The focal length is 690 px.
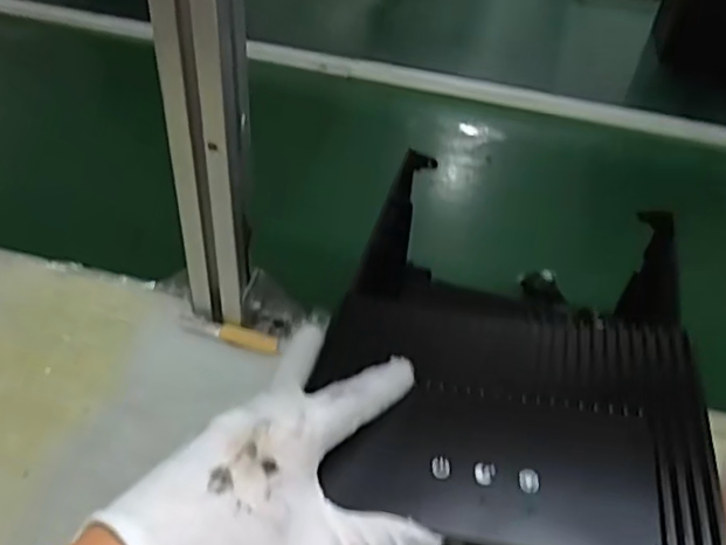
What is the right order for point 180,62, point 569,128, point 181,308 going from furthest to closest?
point 569,128
point 181,308
point 180,62

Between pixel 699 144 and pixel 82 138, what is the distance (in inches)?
46.19

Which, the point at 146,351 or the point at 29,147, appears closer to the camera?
the point at 146,351

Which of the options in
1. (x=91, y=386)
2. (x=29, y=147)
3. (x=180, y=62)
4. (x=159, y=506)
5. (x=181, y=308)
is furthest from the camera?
(x=29, y=147)

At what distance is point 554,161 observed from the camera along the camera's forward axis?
0.830 metres

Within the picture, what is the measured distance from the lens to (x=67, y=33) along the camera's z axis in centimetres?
135.9

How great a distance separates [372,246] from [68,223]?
1214 millimetres

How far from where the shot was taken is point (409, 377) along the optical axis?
32.5cm

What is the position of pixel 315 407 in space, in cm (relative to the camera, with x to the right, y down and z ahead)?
(-2.0, 5.7, 29.2)

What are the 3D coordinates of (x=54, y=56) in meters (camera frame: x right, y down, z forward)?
(-0.604, -0.422, 1.345)

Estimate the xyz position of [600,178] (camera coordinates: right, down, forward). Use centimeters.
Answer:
(28.7, -11.4, 83.2)

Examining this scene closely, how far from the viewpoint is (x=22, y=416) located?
48.4cm

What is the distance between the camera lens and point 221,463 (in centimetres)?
26.6

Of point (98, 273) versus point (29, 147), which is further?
point (29, 147)

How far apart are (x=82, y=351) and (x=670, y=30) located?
88.7 cm

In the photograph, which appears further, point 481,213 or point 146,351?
point 481,213

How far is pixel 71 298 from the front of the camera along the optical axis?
0.556 metres

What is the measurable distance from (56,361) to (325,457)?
312mm

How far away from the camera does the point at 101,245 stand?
151.1 centimetres

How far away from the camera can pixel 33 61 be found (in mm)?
1324

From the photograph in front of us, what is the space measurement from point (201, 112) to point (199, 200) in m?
0.070

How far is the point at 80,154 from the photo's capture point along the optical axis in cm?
145.0

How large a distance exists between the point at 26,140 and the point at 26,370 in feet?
3.290
